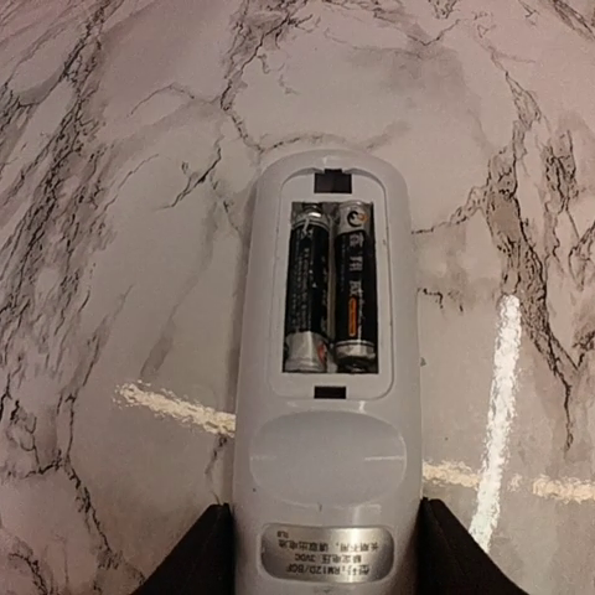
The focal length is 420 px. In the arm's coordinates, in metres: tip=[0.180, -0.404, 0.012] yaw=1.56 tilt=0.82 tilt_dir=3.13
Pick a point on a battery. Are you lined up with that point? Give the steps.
Battery: pixel (355, 244)
Where the gripper would land if it went straight down: (324, 523)
Error right in the image ≈ 0.009 m
Error up in the image ≈ 0.065 m
Image right, in the arm's axes = (cos(yaw), sin(yaw)) = (cos(1.56), sin(1.56)) = (0.011, 1.000)
Image up, in the arm's axes = (-sin(yaw), cos(yaw)) = (-1.000, 0.011)
Move = error right · image right + error up · image up = 0.009 · (0.011, 1.000) + 0.065 · (-1.000, 0.011) = (-0.065, 0.010) m
New position = tip + move = (0.180, -0.404) + (-0.065, 0.010) = (0.115, -0.394) m
Length of the move = √((-0.065)² + 0.010²) = 0.066 m
Lined up (within 0.02 m)? 0.066 ≥ 0.02, so no
